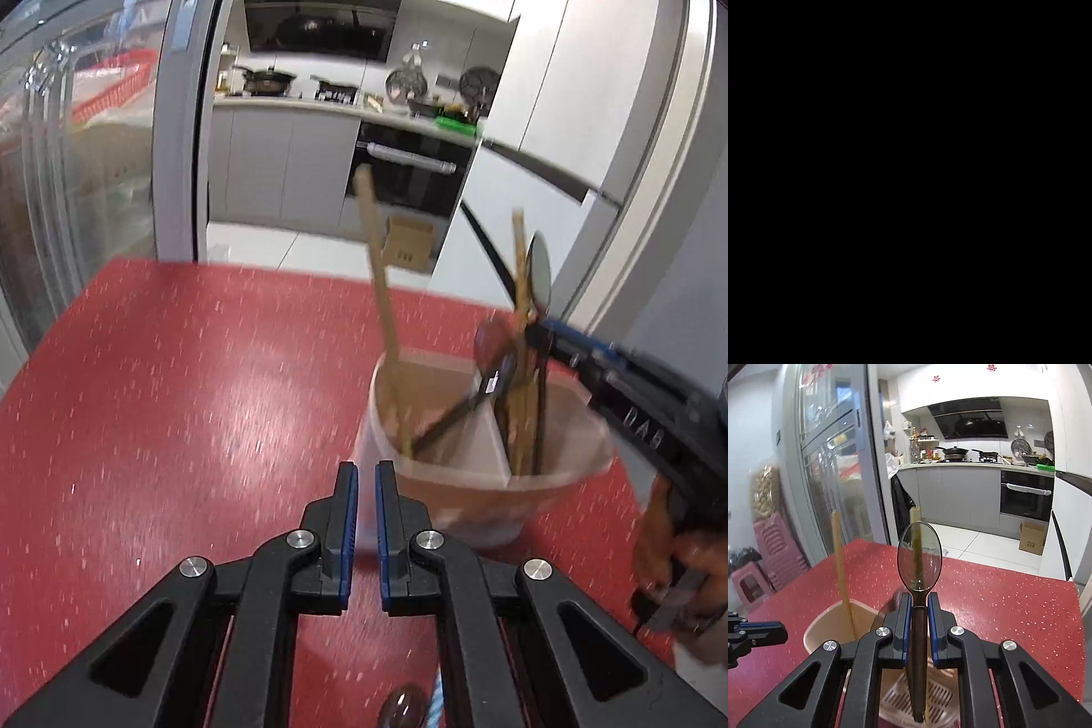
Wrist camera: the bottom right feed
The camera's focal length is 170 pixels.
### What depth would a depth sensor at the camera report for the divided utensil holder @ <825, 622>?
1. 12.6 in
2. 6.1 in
2.

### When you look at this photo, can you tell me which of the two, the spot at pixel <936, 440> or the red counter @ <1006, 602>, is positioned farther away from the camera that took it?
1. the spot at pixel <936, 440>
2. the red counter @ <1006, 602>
1.

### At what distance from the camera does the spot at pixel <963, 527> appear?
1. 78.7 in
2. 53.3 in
1.

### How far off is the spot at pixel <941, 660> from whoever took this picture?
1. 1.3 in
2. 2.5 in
2.

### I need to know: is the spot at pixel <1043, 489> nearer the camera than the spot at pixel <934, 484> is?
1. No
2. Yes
2.

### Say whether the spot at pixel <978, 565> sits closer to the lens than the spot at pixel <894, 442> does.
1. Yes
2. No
1.

